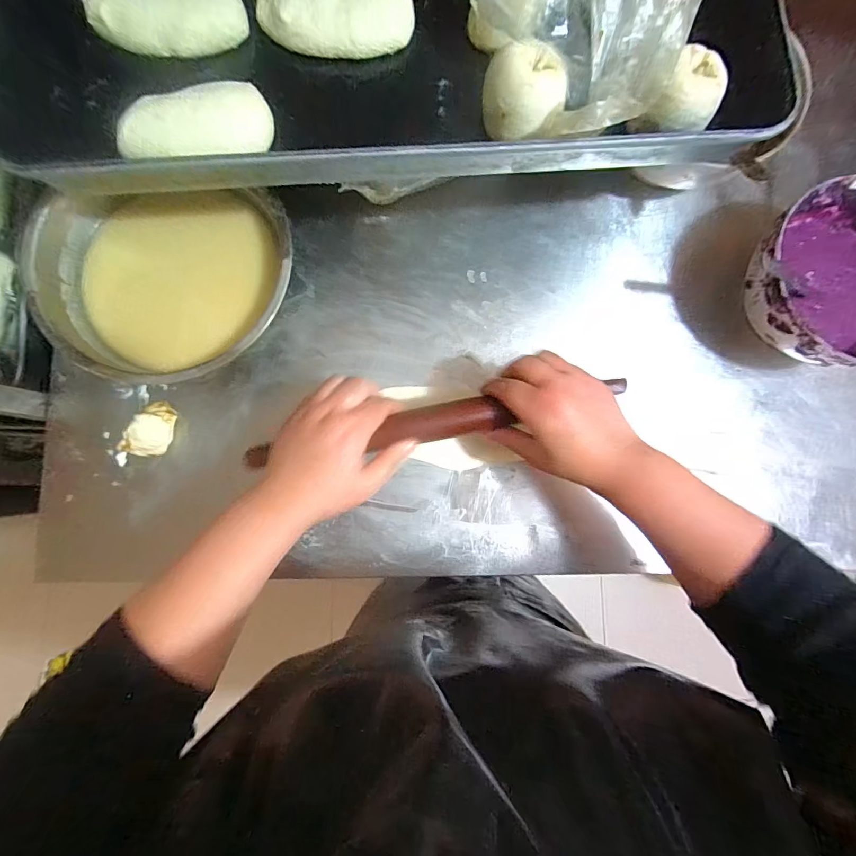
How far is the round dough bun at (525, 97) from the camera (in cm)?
32.7
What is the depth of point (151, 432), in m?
0.396
